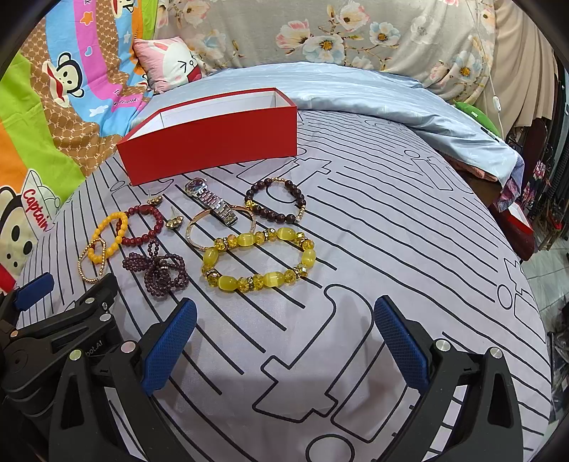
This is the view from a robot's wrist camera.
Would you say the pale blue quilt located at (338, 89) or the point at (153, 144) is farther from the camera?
The pale blue quilt located at (338, 89), I'd say.
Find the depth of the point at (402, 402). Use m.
0.087 meters.
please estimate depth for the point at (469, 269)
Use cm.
About 14.1 centimeters.
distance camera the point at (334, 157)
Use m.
Depth: 0.262 meters.
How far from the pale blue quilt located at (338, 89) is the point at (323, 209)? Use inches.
approx 20.0 inches
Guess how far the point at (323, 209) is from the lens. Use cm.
Roughly 19.5 centimeters from the viewpoint.
